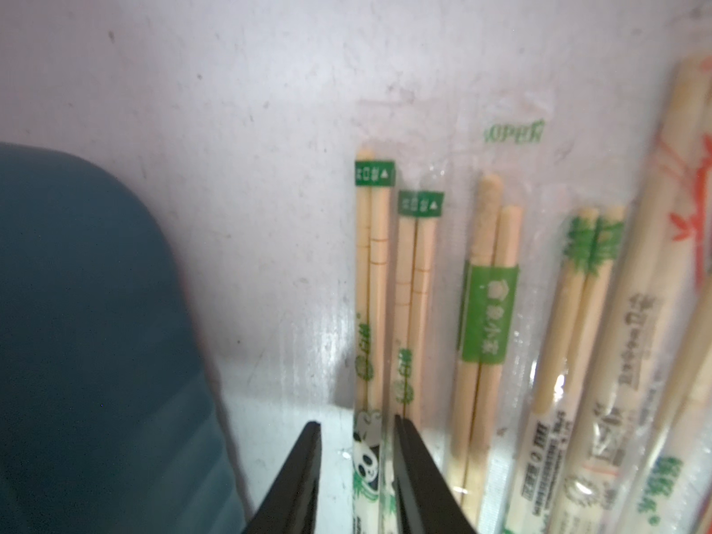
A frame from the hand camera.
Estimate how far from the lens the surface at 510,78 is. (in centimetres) About 7 cm
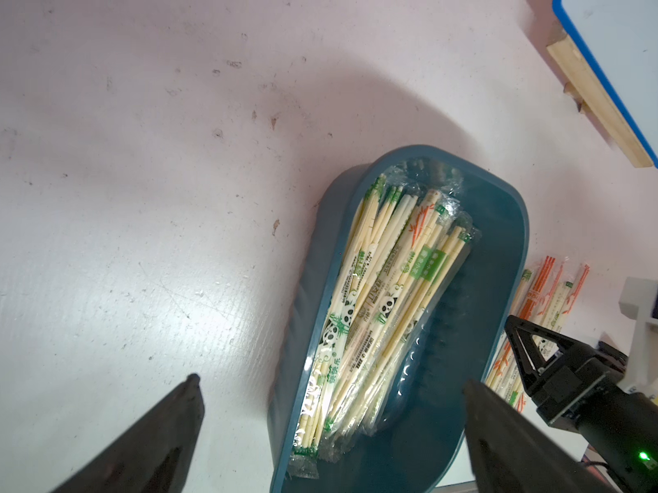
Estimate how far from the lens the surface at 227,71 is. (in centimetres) About 15 cm
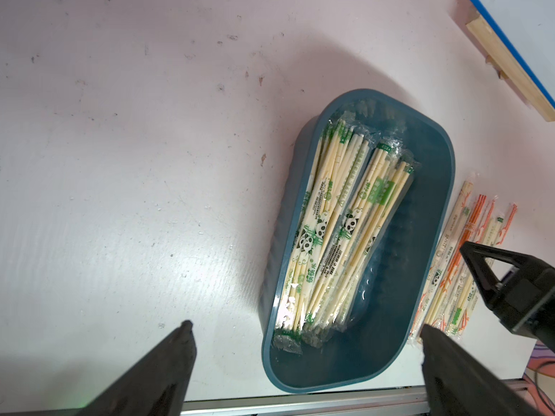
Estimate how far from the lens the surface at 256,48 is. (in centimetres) About 20 cm
